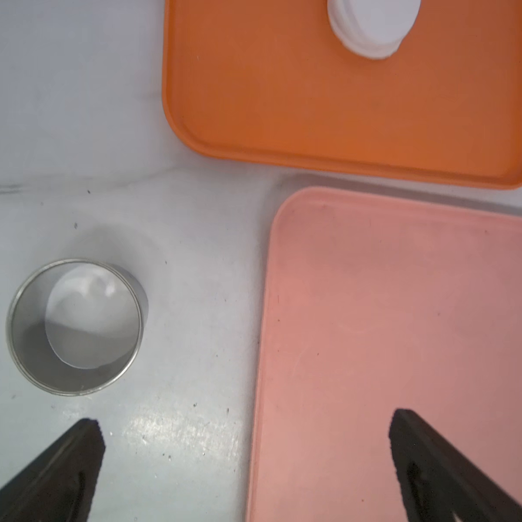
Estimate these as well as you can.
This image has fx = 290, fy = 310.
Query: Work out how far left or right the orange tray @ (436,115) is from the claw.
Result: Right: 166 millimetres.
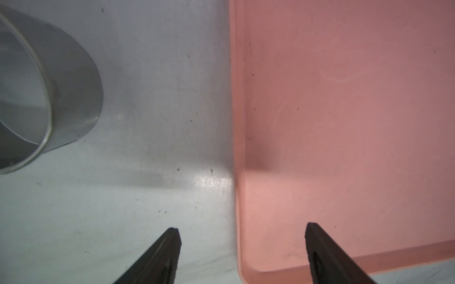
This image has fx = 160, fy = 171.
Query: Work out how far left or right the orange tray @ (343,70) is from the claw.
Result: Right: 77 millimetres.
